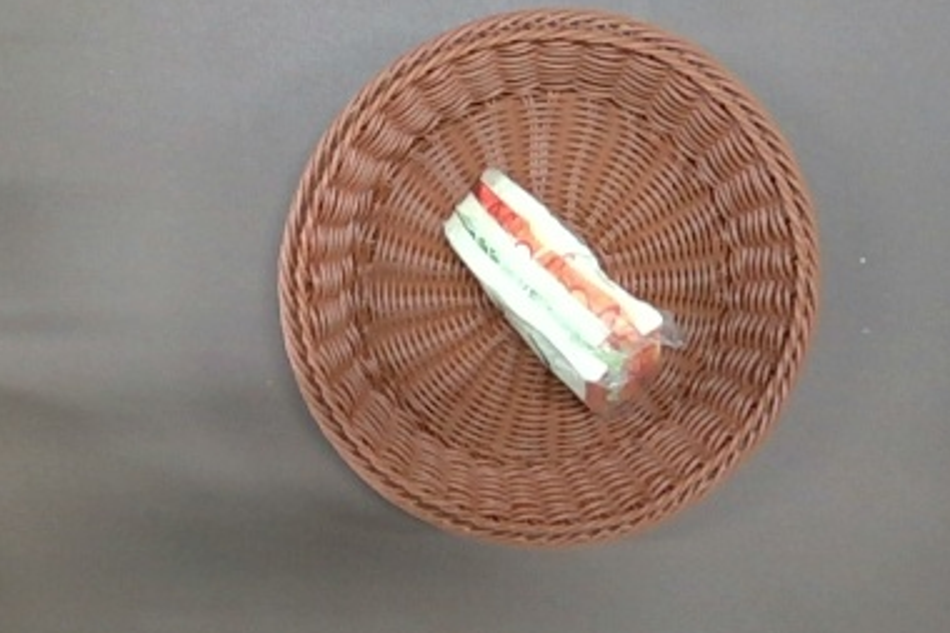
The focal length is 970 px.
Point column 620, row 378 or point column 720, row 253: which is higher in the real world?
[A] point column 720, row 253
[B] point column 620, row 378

B

